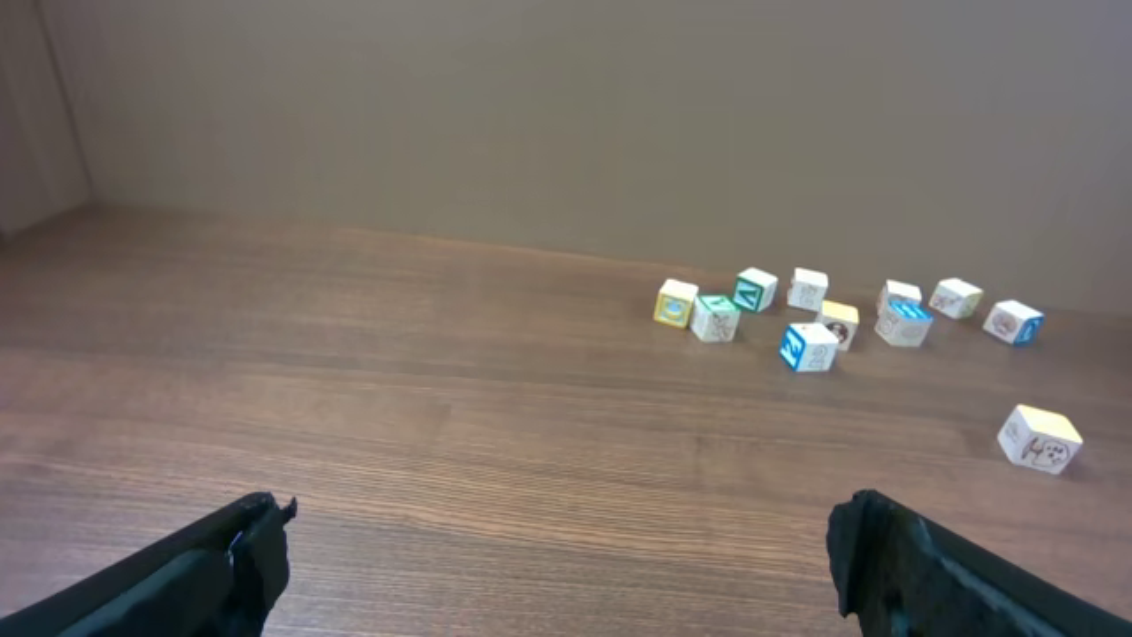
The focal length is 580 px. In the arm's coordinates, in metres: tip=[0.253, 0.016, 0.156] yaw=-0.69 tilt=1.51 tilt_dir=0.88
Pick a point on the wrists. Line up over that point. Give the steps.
Wrists: at (920, 575)
Going straight down, the gripper lands: below the image
Offset right in the image ≈ 0.047 m
Offset up in the image ≈ -0.017 m (measured in the arm's xy plane; from this camera angle, the point appears above the landing spot)
Image right, in the arm's axes = (cos(yaw), sin(yaw)) = (cos(-0.69), sin(-0.69)) = (0.771, -0.637)
Image up, in the arm's axes = (-sin(yaw), cos(yaw)) = (0.637, 0.771)
Move = offset right · image right + offset up · image up = 0.047 · (0.771, -0.637) + (-0.017) · (0.637, 0.771) = (0.025, -0.043) m
Goal = tip + move = (0.253, 0.016) + (0.025, -0.043) = (0.278, -0.027) m
Length of the move = √(0.025² + (-0.043)²) = 0.050 m
Lined up before moving (within 0.02 m)? 0.050 ≥ 0.02, so no
